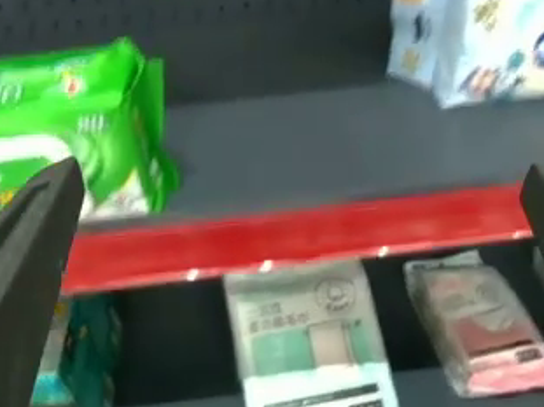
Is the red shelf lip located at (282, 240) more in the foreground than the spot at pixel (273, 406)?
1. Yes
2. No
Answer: 1.
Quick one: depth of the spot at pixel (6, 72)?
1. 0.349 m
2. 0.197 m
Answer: 1.
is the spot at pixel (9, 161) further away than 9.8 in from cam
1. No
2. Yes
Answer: 2.
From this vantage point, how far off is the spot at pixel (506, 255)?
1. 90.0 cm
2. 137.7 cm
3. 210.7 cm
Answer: 1.
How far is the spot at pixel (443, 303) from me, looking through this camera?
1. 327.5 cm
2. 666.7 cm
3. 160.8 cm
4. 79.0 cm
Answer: 4.
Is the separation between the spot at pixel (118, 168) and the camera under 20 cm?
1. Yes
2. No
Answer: 2.
